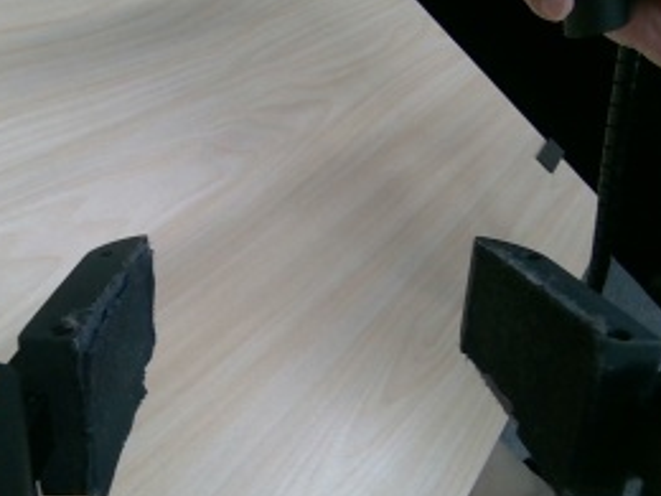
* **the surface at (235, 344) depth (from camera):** 28 cm
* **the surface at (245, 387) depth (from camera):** 28 cm
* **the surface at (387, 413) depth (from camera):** 32 cm
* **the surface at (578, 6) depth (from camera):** 24 cm
